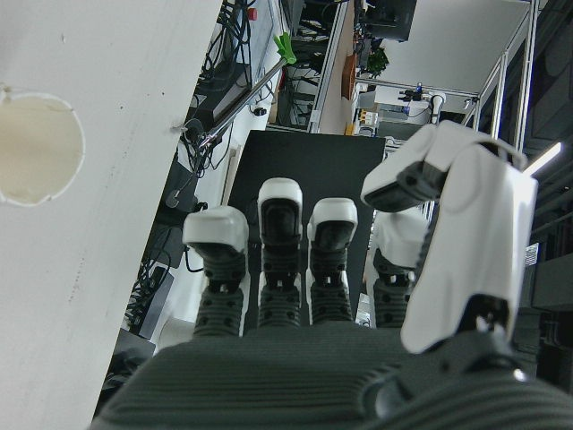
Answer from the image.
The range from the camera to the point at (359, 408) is 8.0 cm.
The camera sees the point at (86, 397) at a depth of 56.8 cm.
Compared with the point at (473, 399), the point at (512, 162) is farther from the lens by 3.5 cm.
